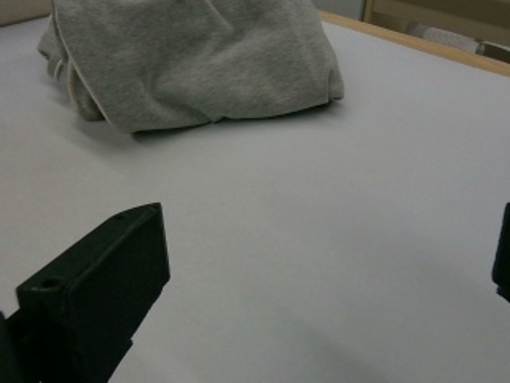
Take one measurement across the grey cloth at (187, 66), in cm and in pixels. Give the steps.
Physical size: about 22.4 cm
Opposite edges: (48, 66), (337, 66)
Apparent size = 337 - 48 = 289 px
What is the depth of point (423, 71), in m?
0.346
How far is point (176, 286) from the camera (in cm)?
16.4
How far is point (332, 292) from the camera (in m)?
0.167
